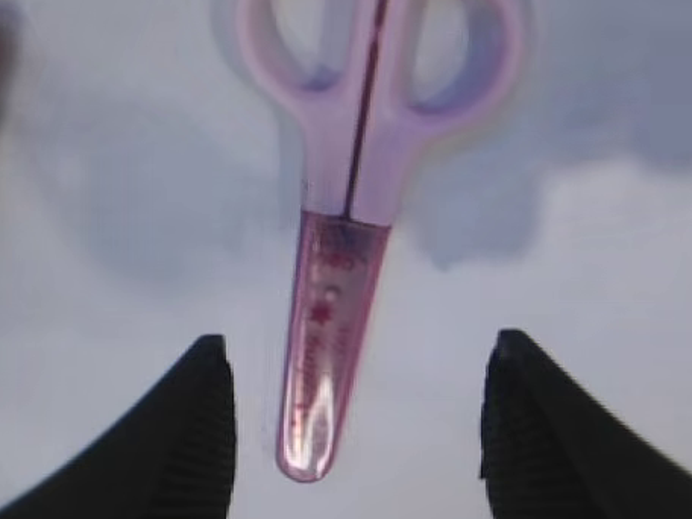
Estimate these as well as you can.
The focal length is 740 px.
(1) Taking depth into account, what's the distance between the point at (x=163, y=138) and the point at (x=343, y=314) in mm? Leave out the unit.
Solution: 53
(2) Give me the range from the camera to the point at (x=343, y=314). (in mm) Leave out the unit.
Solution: 159
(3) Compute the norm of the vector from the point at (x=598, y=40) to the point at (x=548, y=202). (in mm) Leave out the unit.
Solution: 33
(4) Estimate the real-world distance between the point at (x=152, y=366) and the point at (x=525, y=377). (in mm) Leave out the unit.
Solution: 106
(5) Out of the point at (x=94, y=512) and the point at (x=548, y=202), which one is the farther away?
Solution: point at (x=548, y=202)
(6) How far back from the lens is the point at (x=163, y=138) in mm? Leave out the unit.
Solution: 153
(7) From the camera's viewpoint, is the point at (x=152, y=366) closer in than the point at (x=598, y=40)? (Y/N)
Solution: N
